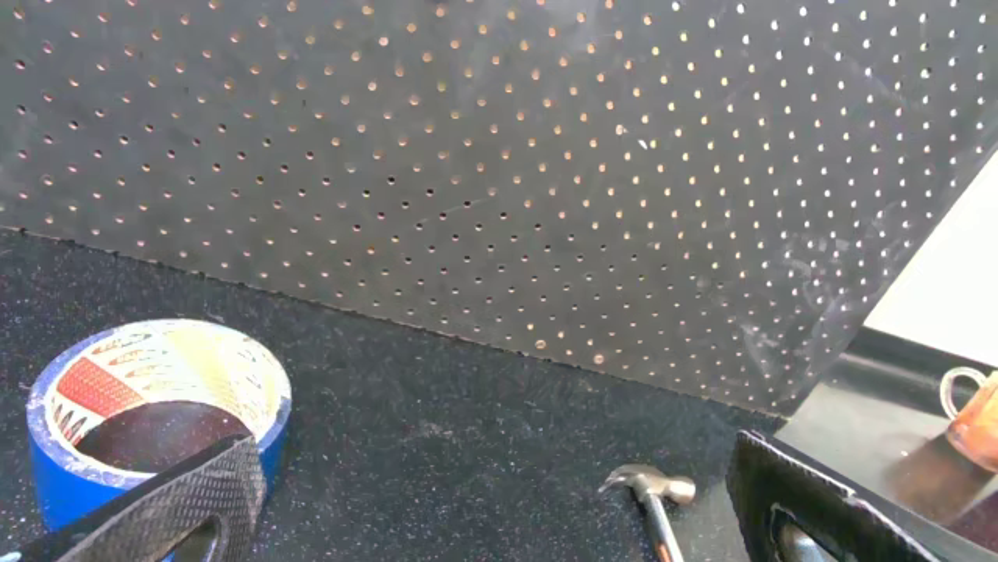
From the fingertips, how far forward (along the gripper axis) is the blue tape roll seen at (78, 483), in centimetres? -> 4.2 cm
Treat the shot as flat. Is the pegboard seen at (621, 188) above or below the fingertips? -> above
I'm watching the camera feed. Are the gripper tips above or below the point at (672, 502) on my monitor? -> above
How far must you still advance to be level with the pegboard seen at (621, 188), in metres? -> 0.259 m
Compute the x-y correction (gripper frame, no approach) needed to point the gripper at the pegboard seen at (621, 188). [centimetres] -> 7.8 cm to the right, 3.0 cm down
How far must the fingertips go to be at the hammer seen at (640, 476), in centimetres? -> 24.9 cm
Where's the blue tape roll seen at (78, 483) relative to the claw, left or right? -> left
